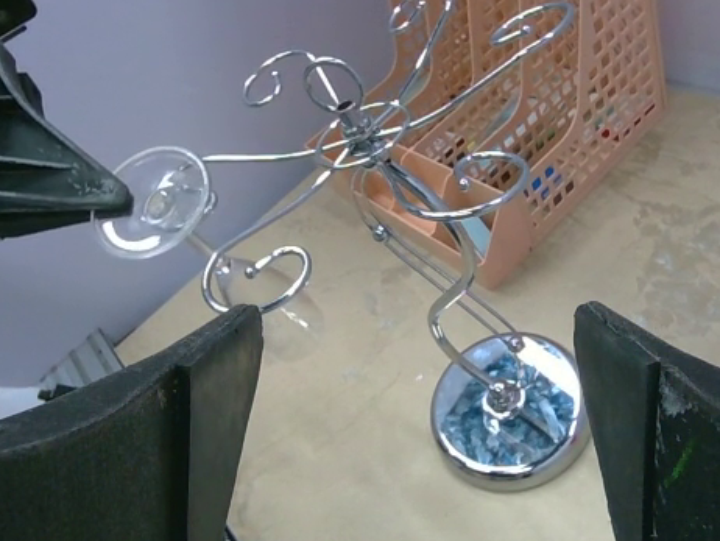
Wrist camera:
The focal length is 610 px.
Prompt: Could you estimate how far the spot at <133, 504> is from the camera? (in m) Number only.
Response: 0.088

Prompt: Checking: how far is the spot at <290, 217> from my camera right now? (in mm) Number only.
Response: 888

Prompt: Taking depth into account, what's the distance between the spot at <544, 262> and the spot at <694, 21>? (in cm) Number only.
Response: 34.5

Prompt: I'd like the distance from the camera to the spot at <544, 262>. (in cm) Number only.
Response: 63.4

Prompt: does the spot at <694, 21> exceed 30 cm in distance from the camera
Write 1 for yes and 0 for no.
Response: 1

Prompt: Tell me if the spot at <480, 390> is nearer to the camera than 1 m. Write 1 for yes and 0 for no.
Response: 1

